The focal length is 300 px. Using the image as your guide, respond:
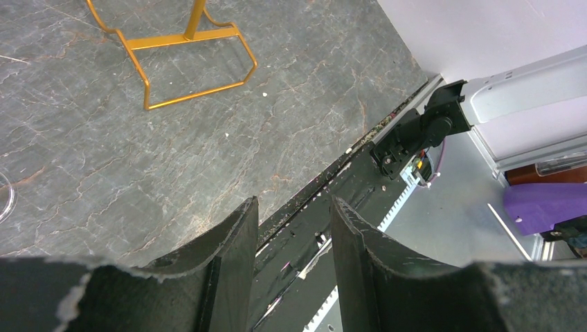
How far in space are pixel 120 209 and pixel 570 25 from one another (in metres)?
0.838

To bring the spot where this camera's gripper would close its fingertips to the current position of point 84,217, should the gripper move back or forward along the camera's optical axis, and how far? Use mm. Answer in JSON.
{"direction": "forward", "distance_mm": 148}

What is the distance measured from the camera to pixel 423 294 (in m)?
0.046

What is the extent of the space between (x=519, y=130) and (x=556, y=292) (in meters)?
0.888

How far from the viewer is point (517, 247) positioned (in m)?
0.728

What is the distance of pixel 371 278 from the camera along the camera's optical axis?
0.069 m

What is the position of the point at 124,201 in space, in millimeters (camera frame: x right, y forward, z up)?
(-187, 320, -37)

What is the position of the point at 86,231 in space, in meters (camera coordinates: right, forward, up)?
(-0.211, 0.295, -0.064)

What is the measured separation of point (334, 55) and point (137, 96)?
36.9cm

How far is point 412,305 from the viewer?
0.050 metres

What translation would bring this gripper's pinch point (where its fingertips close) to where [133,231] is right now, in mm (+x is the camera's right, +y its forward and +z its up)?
(-173, 167, -50)

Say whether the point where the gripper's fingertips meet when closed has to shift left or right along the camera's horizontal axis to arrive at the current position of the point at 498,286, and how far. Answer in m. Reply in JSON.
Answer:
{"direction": "right", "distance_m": 0.024}

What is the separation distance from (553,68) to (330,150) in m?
0.315

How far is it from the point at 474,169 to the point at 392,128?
29.3 cm

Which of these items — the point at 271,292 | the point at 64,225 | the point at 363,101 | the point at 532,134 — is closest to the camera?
the point at 64,225

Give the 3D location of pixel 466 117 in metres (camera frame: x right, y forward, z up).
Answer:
(0.266, 0.470, 0.079)

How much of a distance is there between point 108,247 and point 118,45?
0.796 feet

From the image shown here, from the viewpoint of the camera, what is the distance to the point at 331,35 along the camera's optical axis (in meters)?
0.594

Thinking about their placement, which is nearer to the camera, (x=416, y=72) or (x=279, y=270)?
(x=279, y=270)

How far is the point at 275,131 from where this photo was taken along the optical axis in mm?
452

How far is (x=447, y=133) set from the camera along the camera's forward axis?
49.3cm

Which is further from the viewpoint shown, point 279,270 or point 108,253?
point 279,270

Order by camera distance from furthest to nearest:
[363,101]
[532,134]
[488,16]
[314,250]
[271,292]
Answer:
[532,134] → [488,16] → [363,101] → [314,250] → [271,292]

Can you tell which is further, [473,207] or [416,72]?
[416,72]

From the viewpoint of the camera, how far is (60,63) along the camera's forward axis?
0.326m

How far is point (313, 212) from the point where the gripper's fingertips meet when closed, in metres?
0.300

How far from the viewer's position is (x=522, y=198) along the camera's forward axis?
0.728 meters
